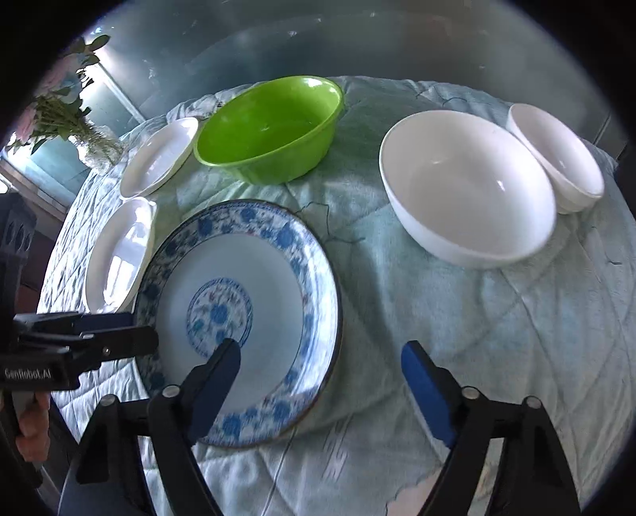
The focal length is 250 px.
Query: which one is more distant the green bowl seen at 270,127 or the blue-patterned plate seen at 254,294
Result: The green bowl.
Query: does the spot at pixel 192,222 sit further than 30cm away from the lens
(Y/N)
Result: N.
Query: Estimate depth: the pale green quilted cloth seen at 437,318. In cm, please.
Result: 14.0cm.
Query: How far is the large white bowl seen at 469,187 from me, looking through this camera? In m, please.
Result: 0.159m.
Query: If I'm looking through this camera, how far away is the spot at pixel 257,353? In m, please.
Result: 0.154m.
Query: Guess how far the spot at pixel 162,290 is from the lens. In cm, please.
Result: 18.1cm.
